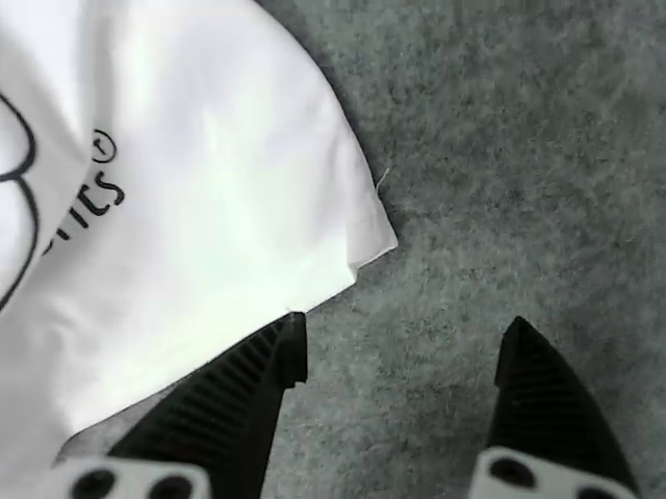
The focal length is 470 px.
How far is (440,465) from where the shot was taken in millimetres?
189

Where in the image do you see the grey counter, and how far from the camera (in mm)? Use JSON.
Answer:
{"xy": [500, 156], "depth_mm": 165}

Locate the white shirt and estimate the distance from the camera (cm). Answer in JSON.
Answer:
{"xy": [188, 187], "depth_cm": 17.0}

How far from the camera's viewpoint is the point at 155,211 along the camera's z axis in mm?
172

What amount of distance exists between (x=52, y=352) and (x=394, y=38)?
172 millimetres

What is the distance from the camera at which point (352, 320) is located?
0.178 metres

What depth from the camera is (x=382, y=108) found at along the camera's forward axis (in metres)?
0.163

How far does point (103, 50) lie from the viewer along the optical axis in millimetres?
162

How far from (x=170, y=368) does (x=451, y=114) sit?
140 millimetres

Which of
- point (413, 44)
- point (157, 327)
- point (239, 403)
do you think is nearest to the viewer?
point (239, 403)

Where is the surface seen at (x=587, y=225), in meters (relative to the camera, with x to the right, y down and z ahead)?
(0.094, -0.007, 0.169)

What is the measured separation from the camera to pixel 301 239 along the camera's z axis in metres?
0.173

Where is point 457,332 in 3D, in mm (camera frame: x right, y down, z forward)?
(51, 33, 178)

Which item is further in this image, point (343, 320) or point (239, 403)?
point (343, 320)

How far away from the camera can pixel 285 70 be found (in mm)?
162

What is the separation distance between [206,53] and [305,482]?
168mm

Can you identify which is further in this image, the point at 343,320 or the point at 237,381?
the point at 343,320

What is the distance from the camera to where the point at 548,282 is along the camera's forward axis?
0.173 m

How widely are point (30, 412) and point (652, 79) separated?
0.852 feet
